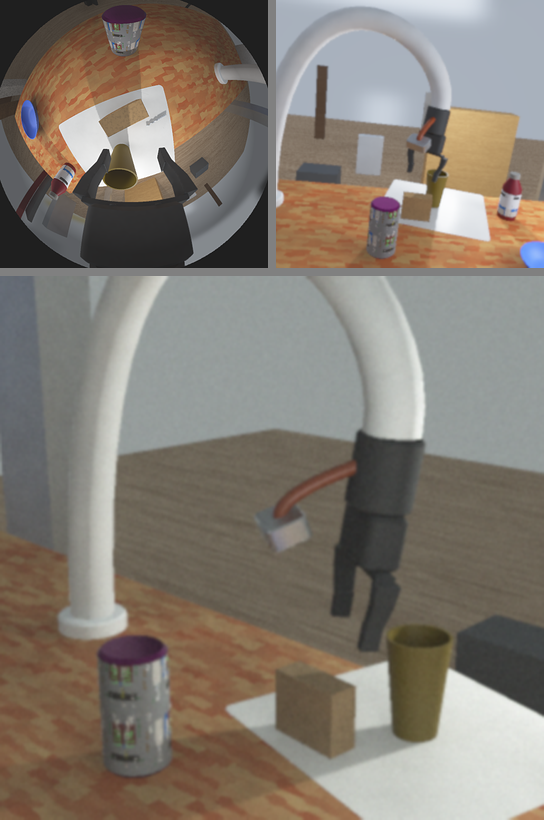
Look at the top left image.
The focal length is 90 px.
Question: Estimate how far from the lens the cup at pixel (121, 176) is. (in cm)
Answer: It's 19.0 centimetres away.

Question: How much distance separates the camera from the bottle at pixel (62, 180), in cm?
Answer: Its depth is about 17.7 centimetres.

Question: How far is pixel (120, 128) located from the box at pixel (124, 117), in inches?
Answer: Around 0.8 inches.

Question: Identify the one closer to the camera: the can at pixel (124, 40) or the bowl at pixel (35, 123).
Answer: The can is closest.

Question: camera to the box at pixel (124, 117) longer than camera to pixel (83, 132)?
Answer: nope

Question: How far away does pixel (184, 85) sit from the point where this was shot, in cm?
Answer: 19.1 centimetres.

